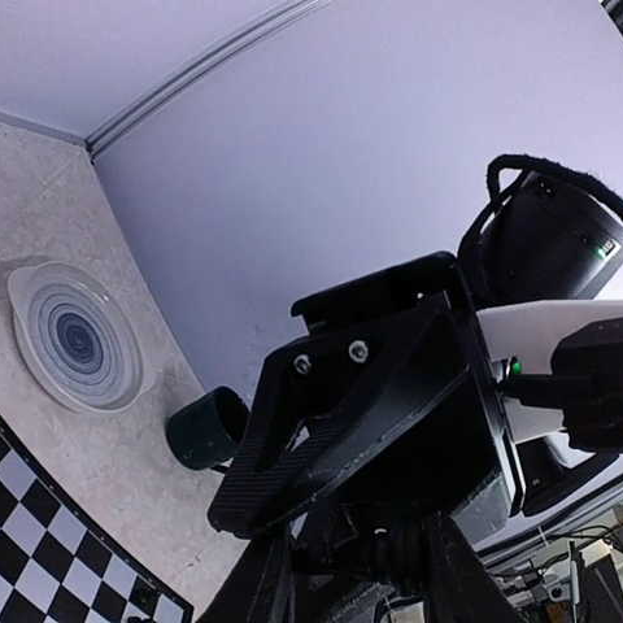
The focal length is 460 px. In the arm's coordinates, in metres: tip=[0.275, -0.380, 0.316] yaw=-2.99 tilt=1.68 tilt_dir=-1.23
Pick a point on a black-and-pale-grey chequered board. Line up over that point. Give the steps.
Black-and-pale-grey chequered board: at (21, 557)
Spot straight below the gripper: (356, 539)
Error right in the picture ~ 0.010 m (as if seen from straight overhead; perspective puts the point's pixel left of the landing spot)
Error up in the picture ~ 0.113 m (as if seen from straight overhead; perspective puts the point's pixel below the landing spot)
Picture right, in the arm's axes = (cos(yaw), sin(yaw)) = (cos(-2.99), sin(-2.99)) = (-0.989, -0.151)
Picture up, in the arm's axes = (-sin(yaw), cos(yaw)) = (0.151, -0.989)
Move = error right * picture right + error up * picture up = 0.010 * (-0.989, -0.151) + 0.113 * (0.151, -0.989) = (0.007, -0.113) m
Goal = tip + move = (0.275, -0.380) + (0.007, -0.113) = (0.282, -0.493) m
Distance to move = sqrt(0.007**2 + (-0.113)**2) = 0.113 m
Lined up to begin with (within 0.02 m)? 0.113 >= 0.02, so no
